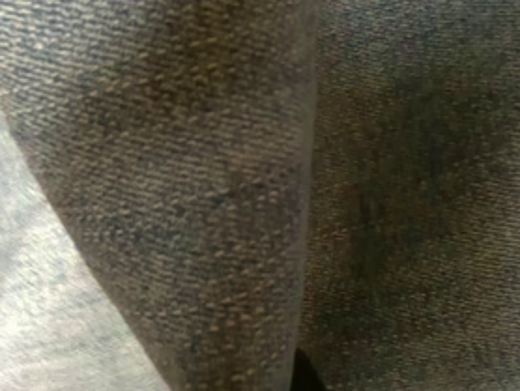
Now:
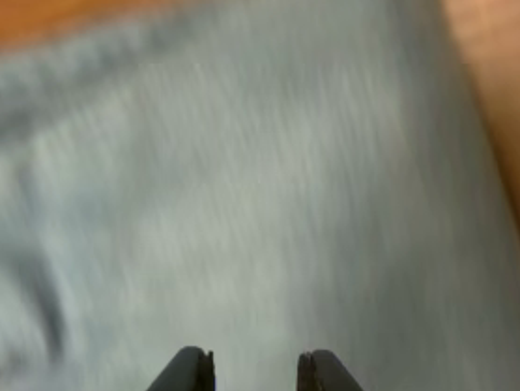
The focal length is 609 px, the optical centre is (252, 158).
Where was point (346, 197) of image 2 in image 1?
out of view
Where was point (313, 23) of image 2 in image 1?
out of view
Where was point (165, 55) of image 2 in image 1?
out of view
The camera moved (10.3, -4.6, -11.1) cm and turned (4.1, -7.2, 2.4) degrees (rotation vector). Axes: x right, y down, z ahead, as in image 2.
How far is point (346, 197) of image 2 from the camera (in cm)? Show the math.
Match in image 1: out of view, so can't triangulate
Depth by eye ≈ 20.9 cm
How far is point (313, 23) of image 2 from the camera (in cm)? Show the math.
Match in image 1: out of view, so can't triangulate
Depth by eye ≈ 20.8 cm
